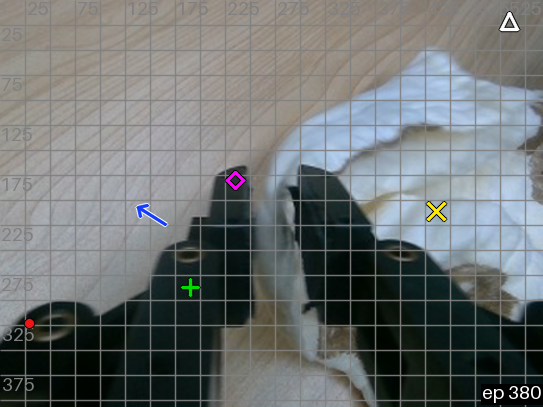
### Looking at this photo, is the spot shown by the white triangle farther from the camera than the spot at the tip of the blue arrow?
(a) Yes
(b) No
(a) Yes

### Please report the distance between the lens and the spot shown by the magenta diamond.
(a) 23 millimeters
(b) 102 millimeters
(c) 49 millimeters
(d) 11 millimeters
(b) 102 millimeters

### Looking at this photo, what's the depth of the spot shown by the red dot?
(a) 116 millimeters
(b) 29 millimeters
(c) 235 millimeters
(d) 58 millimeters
(d) 58 millimeters

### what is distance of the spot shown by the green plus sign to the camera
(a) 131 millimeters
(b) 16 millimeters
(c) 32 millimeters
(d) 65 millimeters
(d) 65 millimeters

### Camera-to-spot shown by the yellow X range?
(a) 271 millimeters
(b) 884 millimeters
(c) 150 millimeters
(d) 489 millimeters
(c) 150 millimeters

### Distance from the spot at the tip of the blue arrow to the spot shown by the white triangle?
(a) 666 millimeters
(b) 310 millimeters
(b) 310 millimeters

